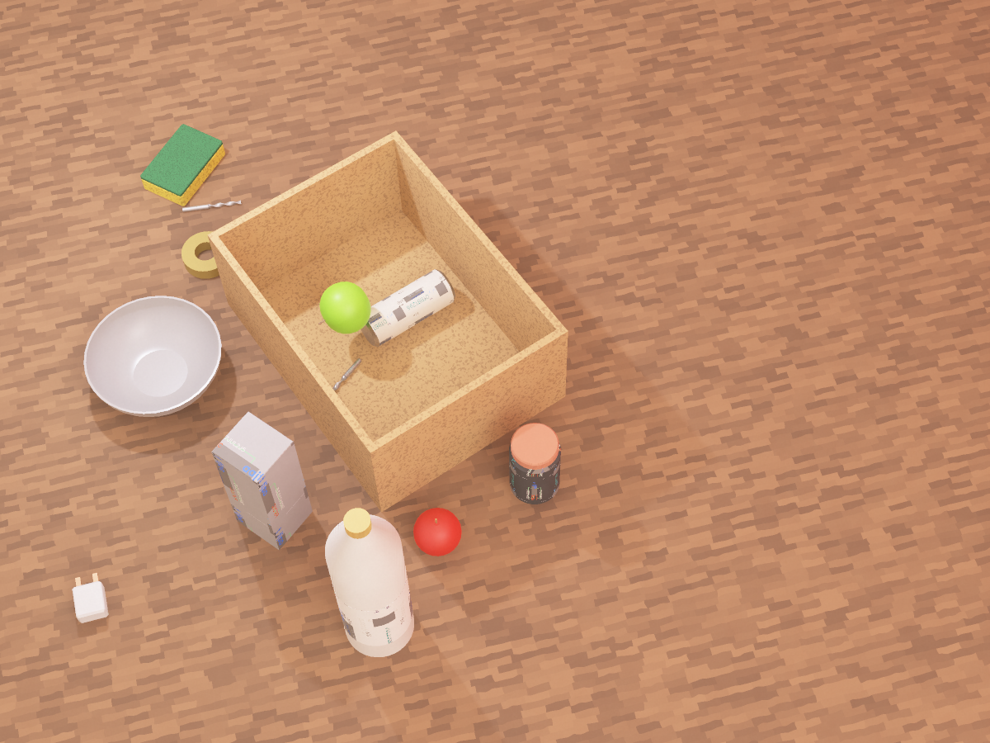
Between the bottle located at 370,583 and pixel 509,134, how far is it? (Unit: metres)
0.87m

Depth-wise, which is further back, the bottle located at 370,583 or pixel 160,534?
pixel 160,534

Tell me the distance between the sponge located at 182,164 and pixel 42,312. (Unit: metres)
0.30m

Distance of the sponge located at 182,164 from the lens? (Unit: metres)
2.34m

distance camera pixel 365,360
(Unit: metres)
2.20m

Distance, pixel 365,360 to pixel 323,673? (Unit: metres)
0.45m

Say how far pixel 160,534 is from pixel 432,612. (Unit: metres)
0.38m

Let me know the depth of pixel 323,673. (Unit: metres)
1.98m

